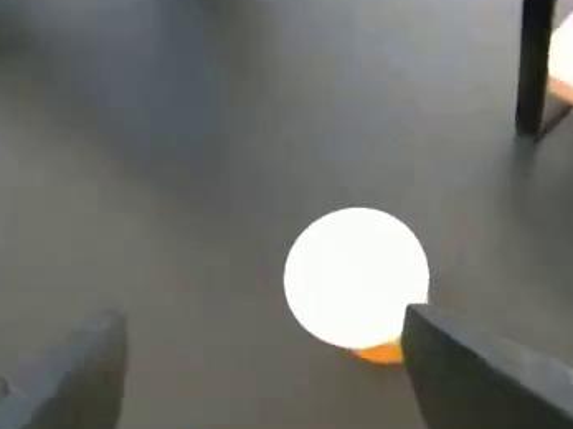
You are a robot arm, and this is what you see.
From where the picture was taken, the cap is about 17 cm away.
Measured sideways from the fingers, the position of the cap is 3 cm right.
